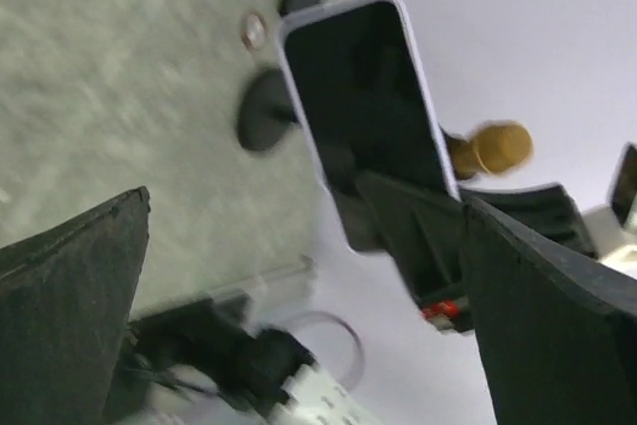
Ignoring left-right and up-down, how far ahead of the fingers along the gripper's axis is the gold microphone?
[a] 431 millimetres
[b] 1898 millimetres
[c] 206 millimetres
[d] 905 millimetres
[c]
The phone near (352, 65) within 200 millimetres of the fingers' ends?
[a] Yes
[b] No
[a]
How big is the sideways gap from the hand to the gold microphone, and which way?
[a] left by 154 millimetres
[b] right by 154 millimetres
[b]
